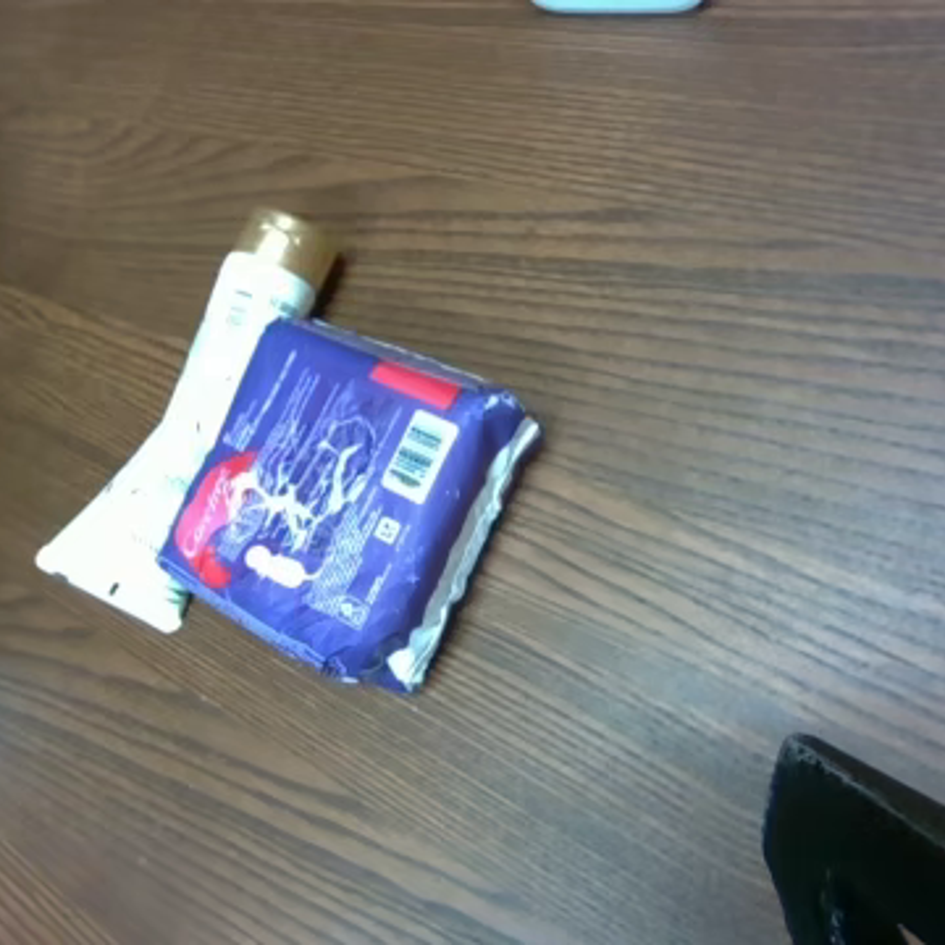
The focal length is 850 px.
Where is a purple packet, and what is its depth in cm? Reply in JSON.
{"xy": [342, 502], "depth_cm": 33.8}
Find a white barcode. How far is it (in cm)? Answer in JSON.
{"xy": [423, 447], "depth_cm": 32.7}
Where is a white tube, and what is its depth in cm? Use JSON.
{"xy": [103, 552], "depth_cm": 41.4}
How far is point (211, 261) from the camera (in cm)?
48.1
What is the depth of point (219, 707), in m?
0.412
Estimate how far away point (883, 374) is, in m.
0.313
